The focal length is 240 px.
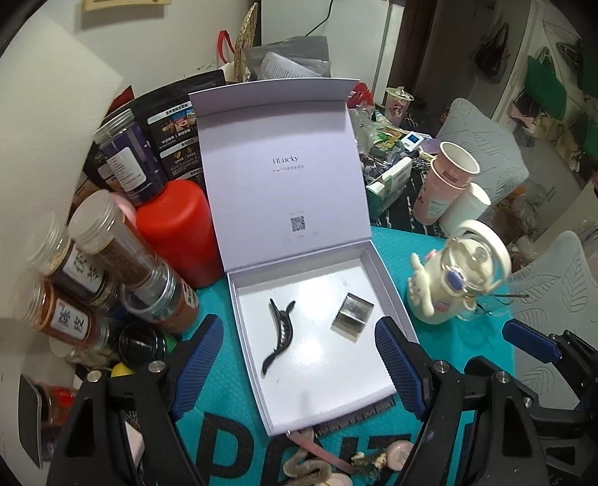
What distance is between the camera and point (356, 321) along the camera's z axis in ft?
1.008

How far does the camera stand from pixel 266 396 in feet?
0.890

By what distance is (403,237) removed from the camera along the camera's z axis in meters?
0.424

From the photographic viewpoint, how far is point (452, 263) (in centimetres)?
24.6

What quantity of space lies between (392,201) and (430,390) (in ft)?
1.493

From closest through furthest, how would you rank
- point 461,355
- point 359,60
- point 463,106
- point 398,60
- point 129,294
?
point 129,294 → point 461,355 → point 463,106 → point 359,60 → point 398,60

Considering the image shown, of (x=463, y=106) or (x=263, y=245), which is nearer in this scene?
(x=263, y=245)

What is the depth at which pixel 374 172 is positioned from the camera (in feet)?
1.639

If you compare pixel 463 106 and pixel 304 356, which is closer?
pixel 304 356

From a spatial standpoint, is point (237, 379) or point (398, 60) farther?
point (398, 60)

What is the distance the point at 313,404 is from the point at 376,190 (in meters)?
0.364

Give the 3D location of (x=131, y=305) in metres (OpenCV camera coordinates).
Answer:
(-0.203, 0.074, 0.229)

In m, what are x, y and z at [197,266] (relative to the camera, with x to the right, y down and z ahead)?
(-0.139, 0.031, 0.306)

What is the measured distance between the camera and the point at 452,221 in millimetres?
427

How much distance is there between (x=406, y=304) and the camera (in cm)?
35.9

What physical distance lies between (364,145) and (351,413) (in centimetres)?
46.4

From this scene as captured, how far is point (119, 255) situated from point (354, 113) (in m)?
0.431

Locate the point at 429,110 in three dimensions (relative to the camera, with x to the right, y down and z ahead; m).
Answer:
(1.725, -1.769, 2.449)

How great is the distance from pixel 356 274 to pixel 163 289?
29.0 centimetres

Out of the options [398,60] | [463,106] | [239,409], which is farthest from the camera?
[398,60]

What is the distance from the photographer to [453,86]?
181.7 cm

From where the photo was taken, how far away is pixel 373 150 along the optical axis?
0.548m

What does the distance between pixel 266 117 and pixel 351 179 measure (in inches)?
5.94
